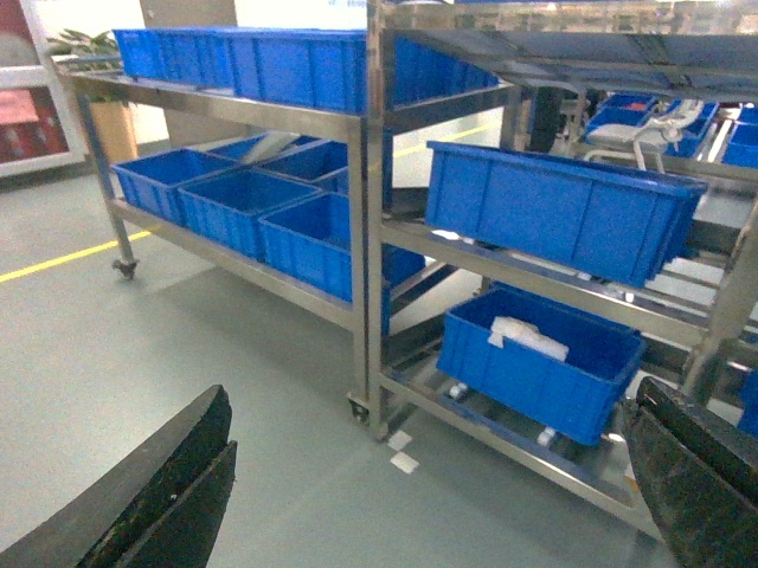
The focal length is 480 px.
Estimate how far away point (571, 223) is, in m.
0.823
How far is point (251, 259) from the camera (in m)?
1.540
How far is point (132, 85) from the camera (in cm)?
156.2
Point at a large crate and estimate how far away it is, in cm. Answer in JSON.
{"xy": [572, 395], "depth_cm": 103.4}
